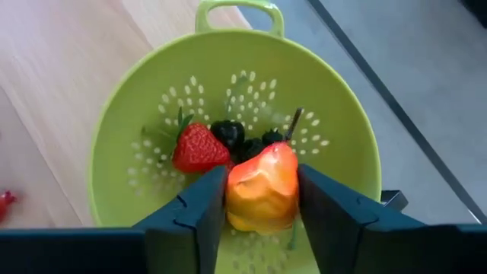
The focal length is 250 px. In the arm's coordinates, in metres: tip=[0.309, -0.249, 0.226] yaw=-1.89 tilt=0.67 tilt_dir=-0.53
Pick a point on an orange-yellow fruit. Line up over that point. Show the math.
Orange-yellow fruit: pixel (262, 190)
Where the gripper would land: (264, 179)
Gap right in the picture ≈ -0.004 m
Gap up in the picture ≈ -0.006 m
Picture right, in the arm's axes = (cos(yaw), sin(yaw)) = (cos(-1.89), sin(-1.89)) = (-0.314, -0.949)
Picture up, in the arm's axes = (-sin(yaw), cos(yaw)) = (0.949, -0.314)
Move = gap right * picture right + gap up * picture up = -0.004 * (-0.314, -0.949) + (-0.006) * (0.949, -0.314) = (-0.004, 0.006) m
New position = tip + move = (0.309, -0.249) + (-0.004, 0.006) = (0.305, -0.243) m
Distance to move = sqrt((-0.004)^2 + 0.006^2) = 0.007 m
Lined up before moving (within 0.02 m)? 0.007 < 0.02, so yes
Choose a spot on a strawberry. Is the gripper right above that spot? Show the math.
Strawberry: pixel (199, 147)
Where the gripper would land: (264, 179)
Gap right in the picture ≈ -0.029 m
Gap up in the picture ≈ 0.023 m
Picture right, in the arm's axes = (cos(yaw), sin(yaw)) = (cos(-1.89), sin(-1.89)) = (-0.314, -0.949)
Picture up, in the arm's axes = (-sin(yaw), cos(yaw)) = (0.949, -0.314)
Move = gap right * picture right + gap up * picture up = -0.029 * (-0.314, -0.949) + 0.023 * (0.949, -0.314) = (0.031, 0.020) m
New position = tip + move = (0.309, -0.249) + (0.031, 0.020) = (0.340, -0.229) m
Distance to move = sqrt(0.031^2 + 0.020^2) = 0.037 m
Lined up (within 0.02 m)? 0.037 >= 0.02, so no
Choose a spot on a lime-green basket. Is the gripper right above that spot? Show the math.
Lime-green basket: pixel (152, 99)
Where the gripper would land: (264, 179)
Gap right in the picture ≈ -0.056 m
Gap up in the picture ≈ 0.045 m
Picture right, in the arm's axes = (cos(yaw), sin(yaw)) = (cos(-1.89), sin(-1.89)) = (-0.314, -0.949)
Picture up, in the arm's axes = (-sin(yaw), cos(yaw)) = (0.949, -0.314)
Move = gap right * picture right + gap up * picture up = -0.056 * (-0.314, -0.949) + 0.045 * (0.949, -0.314) = (0.060, 0.039) m
New position = tip + move = (0.309, -0.249) + (0.060, 0.039) = (0.369, -0.210) m
Distance to move = sqrt(0.060^2 + 0.039^2) = 0.072 m
Lined up (within 0.02 m)? 0.072 >= 0.02, so no
